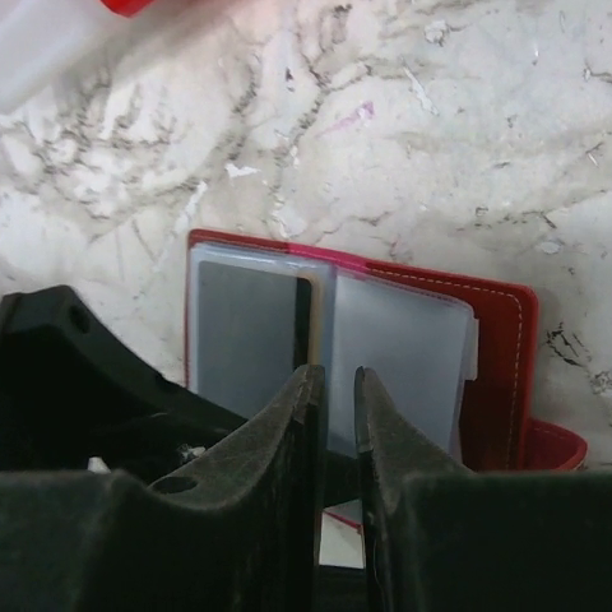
Straight-line distance, gripper fingertips to the card holder at (x=504, y=351)? I need it in mm. approx. 49 millimetres
